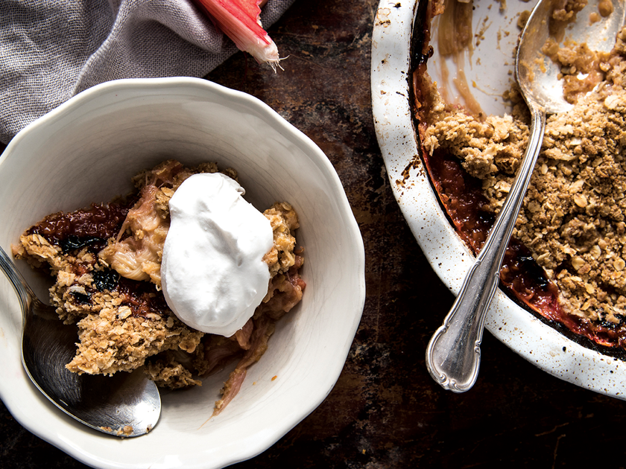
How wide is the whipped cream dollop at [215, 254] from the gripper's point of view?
The breadth of the whipped cream dollop at [215, 254] is about 4 cm.
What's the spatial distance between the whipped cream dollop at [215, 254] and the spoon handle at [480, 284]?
Taking depth into account, the whipped cream dollop at [215, 254] and the spoon handle at [480, 284] are 11 cm apart.
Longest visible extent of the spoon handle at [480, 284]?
In real life, the spoon handle at [480, 284] is about 12 cm long.
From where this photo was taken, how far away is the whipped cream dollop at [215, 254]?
The estimated depth of the whipped cream dollop at [215, 254] from the camera is 21 cm.
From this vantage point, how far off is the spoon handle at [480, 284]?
Relative to the camera, the spoon handle at [480, 284] sits at a depth of 24 cm.
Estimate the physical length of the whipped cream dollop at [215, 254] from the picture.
The estimate for the length of the whipped cream dollop at [215, 254] is 6 cm.
